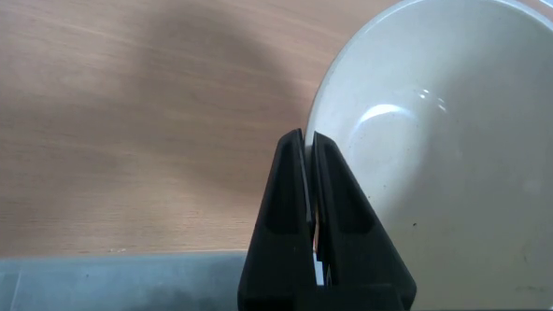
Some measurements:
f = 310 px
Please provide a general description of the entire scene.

A black two-jawed gripper is positioned at the rim of a glossy, pale, round dish on the right side of the view. A brown wood-grained surface with a soft shadow lies behind it, and a bluish-grey strip runs along the bottom left.

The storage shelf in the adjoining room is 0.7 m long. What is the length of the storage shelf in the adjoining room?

The storage shelf in the adjoining room is 0.7 m long.

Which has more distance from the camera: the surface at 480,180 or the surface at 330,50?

surface at 330,50

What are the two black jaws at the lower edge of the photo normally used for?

They are normally used for grasping and holding objects.

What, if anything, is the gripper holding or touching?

The rim of a pale, round dish

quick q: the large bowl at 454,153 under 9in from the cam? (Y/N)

Y

